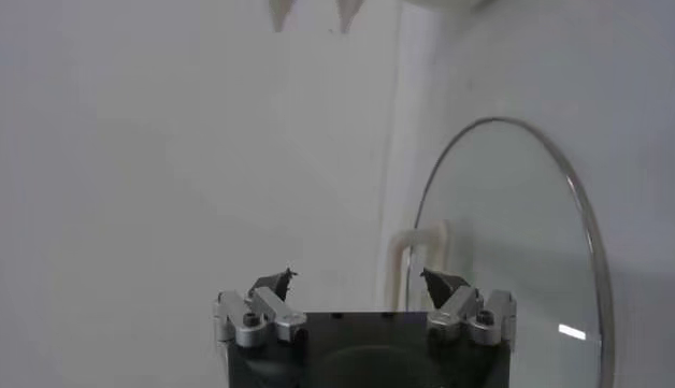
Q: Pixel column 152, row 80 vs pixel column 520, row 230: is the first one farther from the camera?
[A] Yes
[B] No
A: [A]
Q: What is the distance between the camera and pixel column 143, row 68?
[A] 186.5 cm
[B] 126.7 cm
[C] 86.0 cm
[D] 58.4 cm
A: [D]
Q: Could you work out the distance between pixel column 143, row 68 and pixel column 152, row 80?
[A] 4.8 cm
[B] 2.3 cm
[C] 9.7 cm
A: [B]
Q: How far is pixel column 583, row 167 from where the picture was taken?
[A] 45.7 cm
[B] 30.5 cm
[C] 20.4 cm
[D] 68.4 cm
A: [C]
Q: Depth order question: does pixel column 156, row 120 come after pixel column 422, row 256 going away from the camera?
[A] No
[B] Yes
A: [B]
